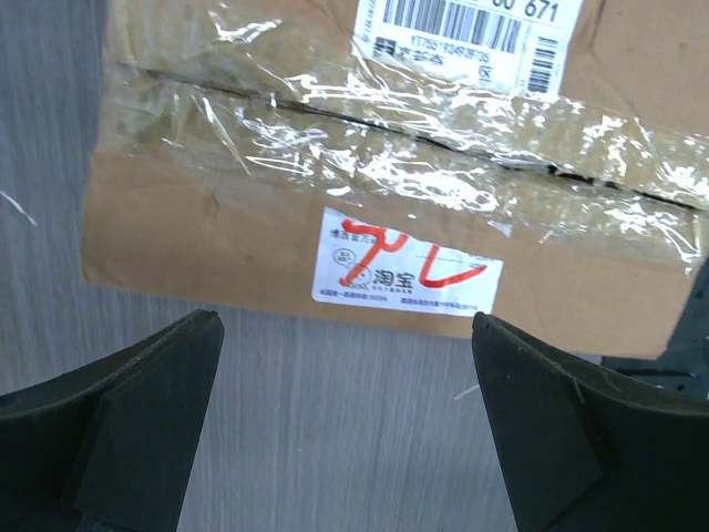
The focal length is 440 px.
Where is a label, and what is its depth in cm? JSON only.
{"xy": [372, 266], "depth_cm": 16.5}
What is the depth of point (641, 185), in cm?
17.3
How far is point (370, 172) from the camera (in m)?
0.16
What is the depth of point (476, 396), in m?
0.31
